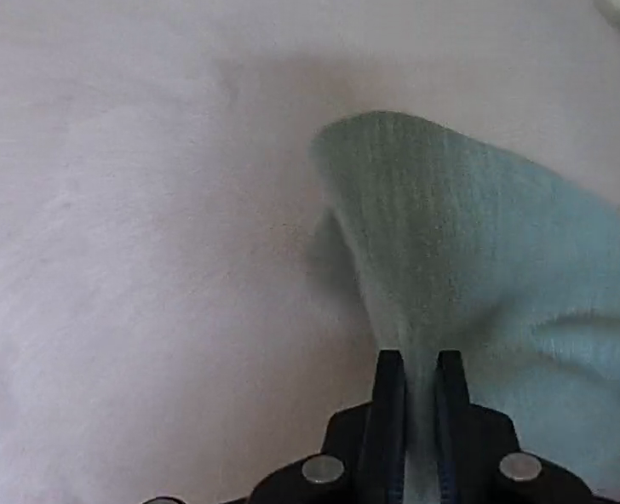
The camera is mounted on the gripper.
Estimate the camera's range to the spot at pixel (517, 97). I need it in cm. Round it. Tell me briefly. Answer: From where the picture was taken, the spot at pixel (517, 97) is about 32 cm away.
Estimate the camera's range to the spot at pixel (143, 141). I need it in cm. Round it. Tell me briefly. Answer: From where the picture was taken, the spot at pixel (143, 141) is about 28 cm away.
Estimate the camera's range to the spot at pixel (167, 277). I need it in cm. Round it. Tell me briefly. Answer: From where the picture was taken, the spot at pixel (167, 277) is about 24 cm away.
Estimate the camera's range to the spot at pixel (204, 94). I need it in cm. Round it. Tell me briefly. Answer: From where the picture was taken, the spot at pixel (204, 94) is about 30 cm away.
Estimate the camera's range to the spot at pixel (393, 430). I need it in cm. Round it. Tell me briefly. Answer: From where the picture was taken, the spot at pixel (393, 430) is about 9 cm away.
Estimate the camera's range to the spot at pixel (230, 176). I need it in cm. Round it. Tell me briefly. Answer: From where the picture was taken, the spot at pixel (230, 176) is about 27 cm away.
